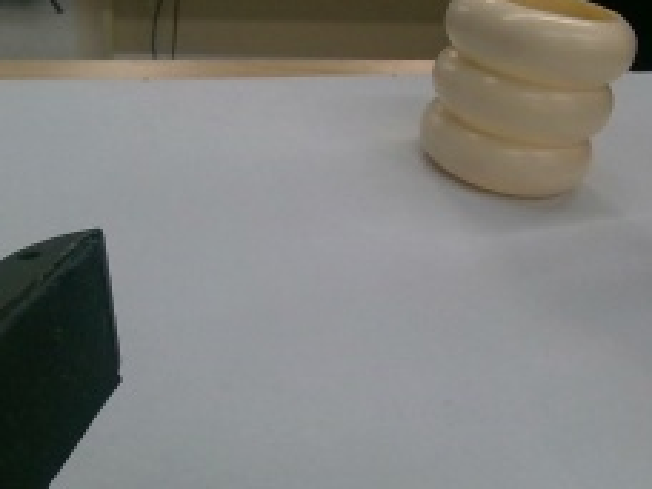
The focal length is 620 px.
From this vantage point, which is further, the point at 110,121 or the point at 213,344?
the point at 110,121

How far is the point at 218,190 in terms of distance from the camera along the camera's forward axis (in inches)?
12.12

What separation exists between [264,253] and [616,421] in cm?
15.0

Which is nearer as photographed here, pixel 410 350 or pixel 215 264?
pixel 410 350

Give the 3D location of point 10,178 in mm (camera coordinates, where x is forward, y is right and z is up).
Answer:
(289, -144, 30)

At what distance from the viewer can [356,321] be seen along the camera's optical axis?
0.775ft

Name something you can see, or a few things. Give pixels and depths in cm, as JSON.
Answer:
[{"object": "cup", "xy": [527, 92], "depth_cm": 31.4}]

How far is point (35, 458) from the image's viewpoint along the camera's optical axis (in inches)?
2.84

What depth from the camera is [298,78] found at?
467 mm

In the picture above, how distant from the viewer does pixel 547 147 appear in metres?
0.33

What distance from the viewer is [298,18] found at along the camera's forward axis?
163.9 centimetres

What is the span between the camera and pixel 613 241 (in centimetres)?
32.2

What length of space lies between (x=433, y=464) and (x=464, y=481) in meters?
0.01

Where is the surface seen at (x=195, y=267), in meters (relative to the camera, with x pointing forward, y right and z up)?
(0.251, -0.052, -0.009)

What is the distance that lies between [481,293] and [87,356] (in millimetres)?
207

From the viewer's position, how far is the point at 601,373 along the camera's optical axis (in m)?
0.23

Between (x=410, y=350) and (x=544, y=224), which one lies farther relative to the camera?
(x=544, y=224)

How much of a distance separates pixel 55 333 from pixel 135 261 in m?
0.18
